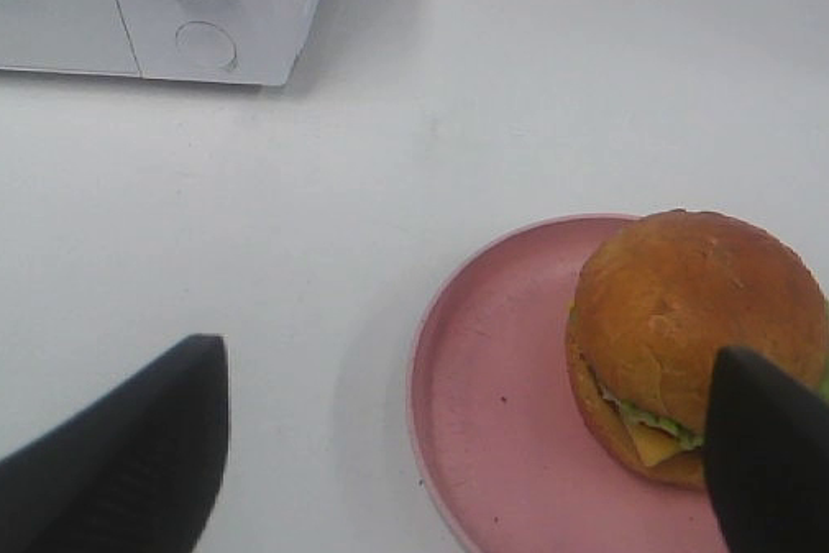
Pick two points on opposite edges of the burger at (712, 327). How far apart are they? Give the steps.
Physical size ~ 11.2 cm
Edge pixels: (580, 407), (808, 270)
Size in pixels = sqrt((808 - 580)**2 + (407 - 270)**2) = 266 px
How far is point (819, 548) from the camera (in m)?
0.09
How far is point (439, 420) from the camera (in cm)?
37.2
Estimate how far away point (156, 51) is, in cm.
51.0
